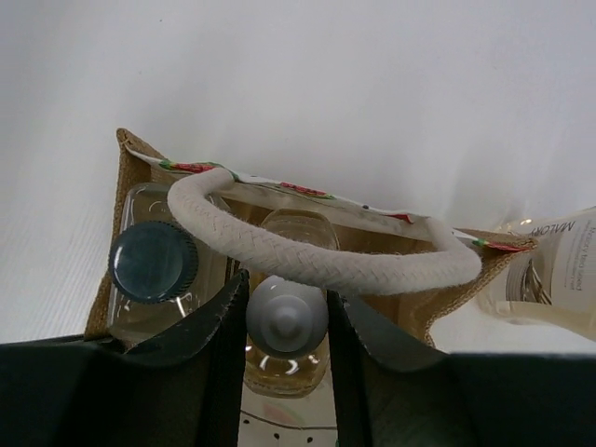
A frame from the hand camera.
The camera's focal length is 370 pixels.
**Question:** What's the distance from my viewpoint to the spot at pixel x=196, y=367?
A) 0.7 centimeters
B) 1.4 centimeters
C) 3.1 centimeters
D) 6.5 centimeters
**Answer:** D)

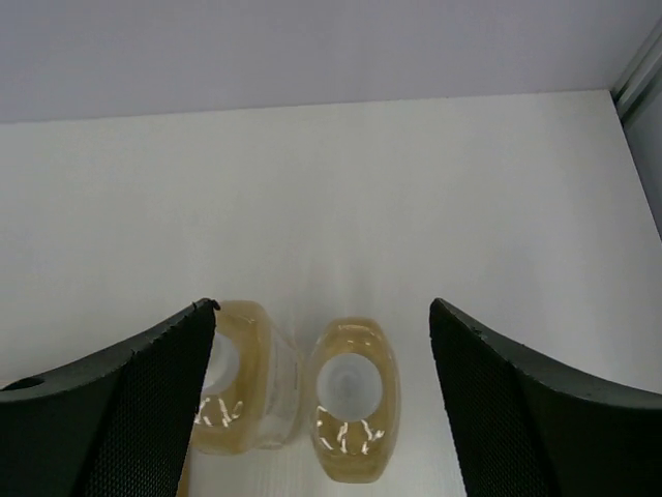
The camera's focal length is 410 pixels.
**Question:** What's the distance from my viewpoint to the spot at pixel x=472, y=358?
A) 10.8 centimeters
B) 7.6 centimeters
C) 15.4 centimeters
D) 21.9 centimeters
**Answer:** A)

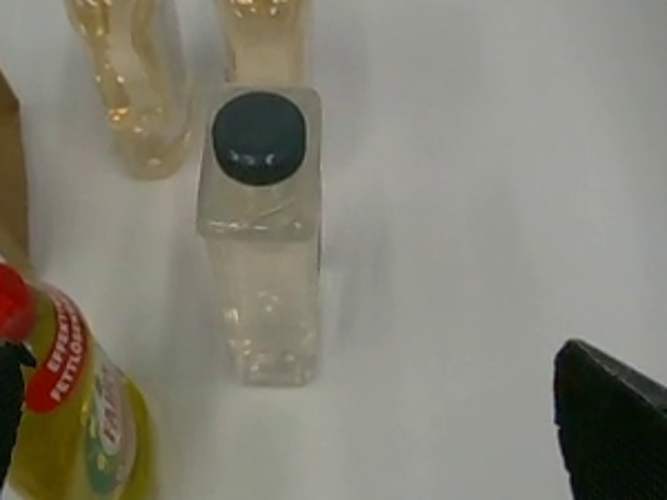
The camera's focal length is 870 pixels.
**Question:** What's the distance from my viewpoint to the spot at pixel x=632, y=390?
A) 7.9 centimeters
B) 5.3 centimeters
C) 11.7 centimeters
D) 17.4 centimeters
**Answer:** C)

